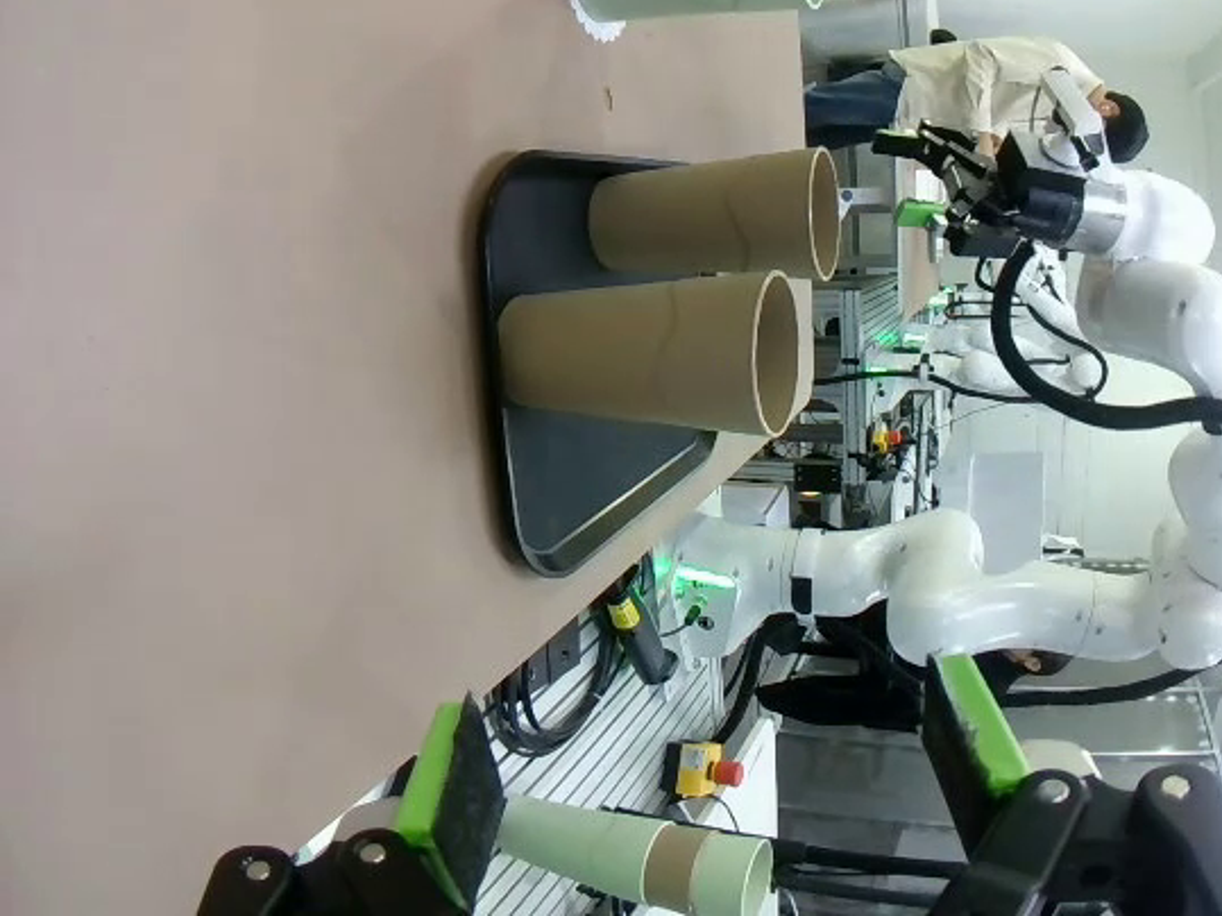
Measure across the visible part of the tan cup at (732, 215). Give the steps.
Real size ~ 16.3 cm
Edges: (590, 215), (837, 215)
Apparent size = 837 - 590 = 247 px
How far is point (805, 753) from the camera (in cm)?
348.3
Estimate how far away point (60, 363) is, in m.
0.205
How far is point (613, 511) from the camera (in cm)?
58.9
